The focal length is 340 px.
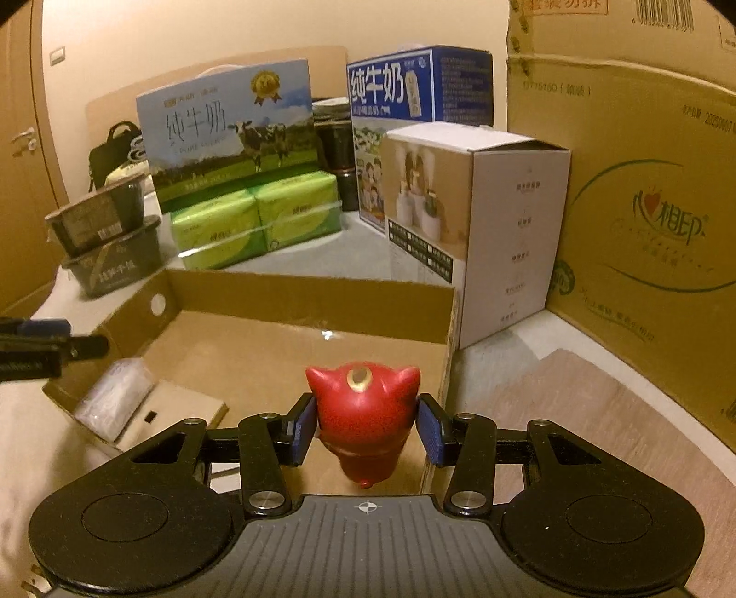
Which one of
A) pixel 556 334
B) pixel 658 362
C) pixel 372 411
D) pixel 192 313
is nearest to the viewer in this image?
pixel 372 411

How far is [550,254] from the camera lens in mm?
312

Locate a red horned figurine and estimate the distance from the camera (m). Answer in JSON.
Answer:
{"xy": [363, 409], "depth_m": 0.119}

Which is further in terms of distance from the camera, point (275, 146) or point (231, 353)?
point (275, 146)

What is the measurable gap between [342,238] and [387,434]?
45.3cm

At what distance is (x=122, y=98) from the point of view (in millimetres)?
991

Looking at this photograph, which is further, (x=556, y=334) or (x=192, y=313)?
(x=192, y=313)

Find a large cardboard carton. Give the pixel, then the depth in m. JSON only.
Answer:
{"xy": [635, 207], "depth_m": 0.217}

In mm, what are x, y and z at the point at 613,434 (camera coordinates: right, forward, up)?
(202, 218, -95)

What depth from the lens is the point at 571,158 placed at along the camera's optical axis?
10.11 inches

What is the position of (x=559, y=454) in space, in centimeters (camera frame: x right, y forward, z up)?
(5.0, 7.5, -3.6)

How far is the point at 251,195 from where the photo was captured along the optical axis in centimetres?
46.8

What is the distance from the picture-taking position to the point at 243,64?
3.950 ft

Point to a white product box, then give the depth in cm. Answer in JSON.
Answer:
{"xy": [478, 230], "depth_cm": 25.0}

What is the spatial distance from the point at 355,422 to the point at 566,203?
0.30 meters

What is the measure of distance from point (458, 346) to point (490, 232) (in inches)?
4.36

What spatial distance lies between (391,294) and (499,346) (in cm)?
11.8

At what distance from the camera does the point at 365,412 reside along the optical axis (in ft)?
0.39

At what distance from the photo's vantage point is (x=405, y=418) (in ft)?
0.41

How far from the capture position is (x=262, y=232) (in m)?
0.49
